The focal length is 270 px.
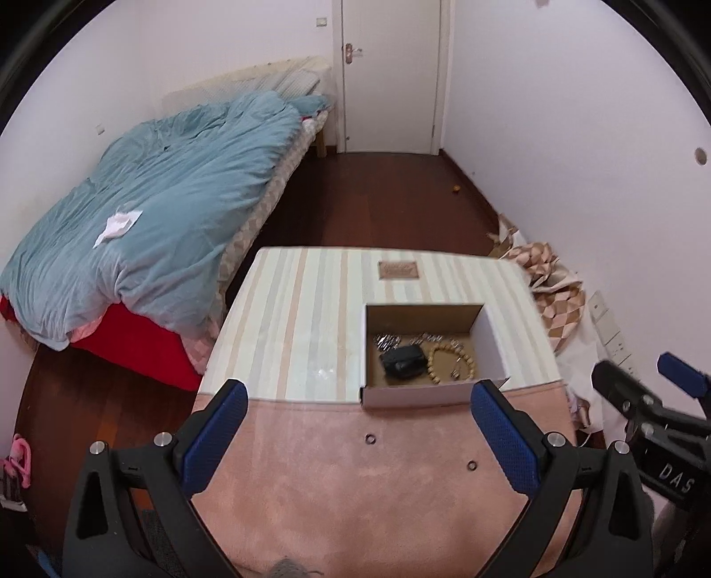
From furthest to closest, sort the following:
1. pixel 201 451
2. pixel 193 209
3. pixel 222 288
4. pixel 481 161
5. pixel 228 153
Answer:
pixel 481 161 → pixel 228 153 → pixel 222 288 → pixel 193 209 → pixel 201 451

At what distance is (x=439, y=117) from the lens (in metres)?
1.935

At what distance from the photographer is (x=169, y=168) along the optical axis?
2.352 ft

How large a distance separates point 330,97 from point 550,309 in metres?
2.107

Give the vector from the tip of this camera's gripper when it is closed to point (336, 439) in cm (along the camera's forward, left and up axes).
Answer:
(17.8, 2.6, -13.7)

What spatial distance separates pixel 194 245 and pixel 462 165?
1.998 metres

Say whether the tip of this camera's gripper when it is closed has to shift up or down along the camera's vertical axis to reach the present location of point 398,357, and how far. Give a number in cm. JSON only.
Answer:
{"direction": "down", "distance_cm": 3.3}

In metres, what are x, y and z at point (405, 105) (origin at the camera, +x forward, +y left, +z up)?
(1.862, -0.405, 1.676)

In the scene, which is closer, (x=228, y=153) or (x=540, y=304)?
(x=228, y=153)

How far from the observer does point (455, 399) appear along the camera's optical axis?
32.1cm

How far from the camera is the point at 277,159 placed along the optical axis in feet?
2.654

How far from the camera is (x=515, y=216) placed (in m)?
1.184

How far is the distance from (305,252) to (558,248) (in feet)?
3.217

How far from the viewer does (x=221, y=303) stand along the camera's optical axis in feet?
1.680

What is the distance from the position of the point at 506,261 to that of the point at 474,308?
0.821 feet

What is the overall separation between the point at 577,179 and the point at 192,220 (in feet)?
3.868

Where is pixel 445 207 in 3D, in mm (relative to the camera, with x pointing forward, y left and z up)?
(1551, -542, 581)

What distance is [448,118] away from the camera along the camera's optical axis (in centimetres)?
188.6

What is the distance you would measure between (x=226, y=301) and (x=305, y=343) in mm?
323

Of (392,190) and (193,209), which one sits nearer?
(193,209)

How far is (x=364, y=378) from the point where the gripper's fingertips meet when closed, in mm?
169

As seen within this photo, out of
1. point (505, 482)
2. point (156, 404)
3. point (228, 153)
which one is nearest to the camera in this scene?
point (505, 482)

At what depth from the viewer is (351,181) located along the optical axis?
1.768 metres

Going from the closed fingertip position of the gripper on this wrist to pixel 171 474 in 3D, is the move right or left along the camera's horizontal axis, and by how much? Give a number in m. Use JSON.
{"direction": "left", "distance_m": 0.050}

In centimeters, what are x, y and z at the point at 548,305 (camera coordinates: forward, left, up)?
(75.0, -63.8, -1.3)

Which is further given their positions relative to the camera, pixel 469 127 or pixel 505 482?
pixel 469 127

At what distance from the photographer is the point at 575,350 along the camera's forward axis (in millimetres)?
673
